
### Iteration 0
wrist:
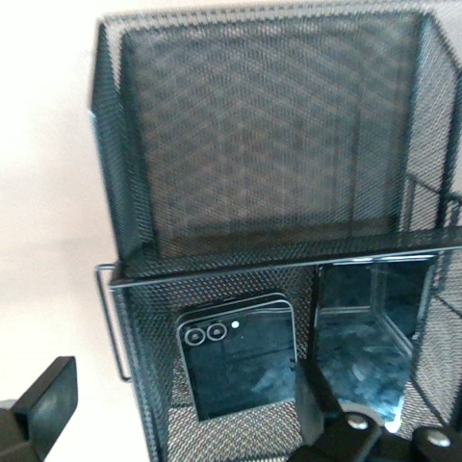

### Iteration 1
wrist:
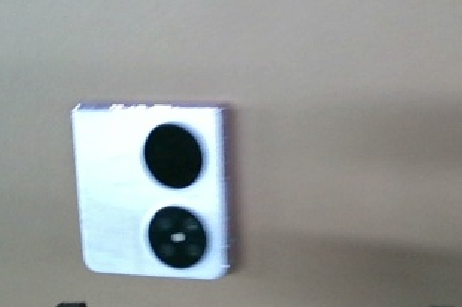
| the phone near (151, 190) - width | 79 millimetres |
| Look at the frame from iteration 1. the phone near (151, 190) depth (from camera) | 283 millimetres |
